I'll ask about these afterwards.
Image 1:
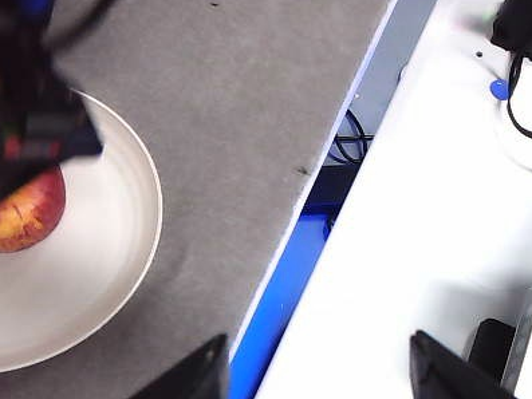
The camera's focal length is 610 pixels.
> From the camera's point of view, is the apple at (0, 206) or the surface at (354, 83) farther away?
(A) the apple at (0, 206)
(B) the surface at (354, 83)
(B)
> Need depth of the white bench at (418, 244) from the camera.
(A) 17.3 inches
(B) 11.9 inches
(A)
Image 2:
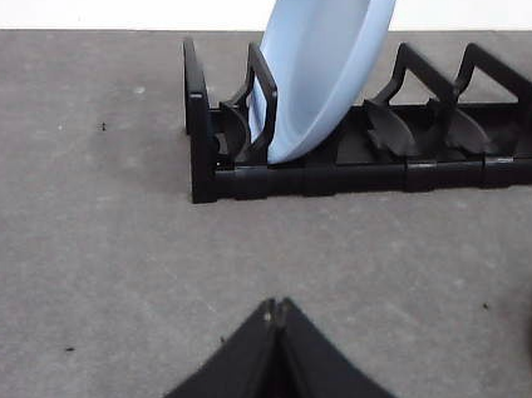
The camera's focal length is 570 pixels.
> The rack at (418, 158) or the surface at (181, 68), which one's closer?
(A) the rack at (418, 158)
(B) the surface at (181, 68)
(A)
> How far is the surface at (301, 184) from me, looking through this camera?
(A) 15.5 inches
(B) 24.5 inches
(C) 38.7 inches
(A)
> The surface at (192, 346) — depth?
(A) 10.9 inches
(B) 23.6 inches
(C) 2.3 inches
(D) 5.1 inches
(A)
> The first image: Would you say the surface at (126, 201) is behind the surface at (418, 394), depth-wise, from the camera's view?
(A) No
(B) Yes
(B)
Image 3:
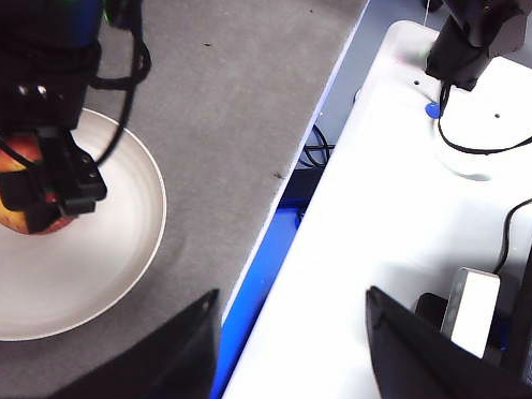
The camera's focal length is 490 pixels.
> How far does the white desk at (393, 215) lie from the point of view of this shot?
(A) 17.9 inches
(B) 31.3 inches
(A)
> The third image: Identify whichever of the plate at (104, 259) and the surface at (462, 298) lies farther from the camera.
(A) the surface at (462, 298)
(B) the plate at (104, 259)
(B)
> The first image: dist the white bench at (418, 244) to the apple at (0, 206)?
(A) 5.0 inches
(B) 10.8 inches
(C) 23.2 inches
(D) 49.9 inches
(B)
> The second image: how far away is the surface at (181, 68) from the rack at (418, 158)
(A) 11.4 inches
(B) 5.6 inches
(A)
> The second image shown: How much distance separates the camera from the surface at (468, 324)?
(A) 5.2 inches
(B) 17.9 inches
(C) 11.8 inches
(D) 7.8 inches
(C)
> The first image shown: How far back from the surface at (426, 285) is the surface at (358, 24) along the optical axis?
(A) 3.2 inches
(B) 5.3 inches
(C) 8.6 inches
(A)
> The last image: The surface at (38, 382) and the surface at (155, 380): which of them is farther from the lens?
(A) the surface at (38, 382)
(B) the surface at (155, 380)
(A)
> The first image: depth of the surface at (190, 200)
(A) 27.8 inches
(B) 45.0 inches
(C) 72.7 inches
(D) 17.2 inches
(D)
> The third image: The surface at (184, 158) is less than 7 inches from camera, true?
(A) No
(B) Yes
(A)
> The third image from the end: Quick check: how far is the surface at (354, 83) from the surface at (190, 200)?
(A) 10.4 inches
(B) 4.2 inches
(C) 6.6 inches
(C)
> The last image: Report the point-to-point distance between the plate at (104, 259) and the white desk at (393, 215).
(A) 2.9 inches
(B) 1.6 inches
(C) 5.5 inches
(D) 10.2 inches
(D)
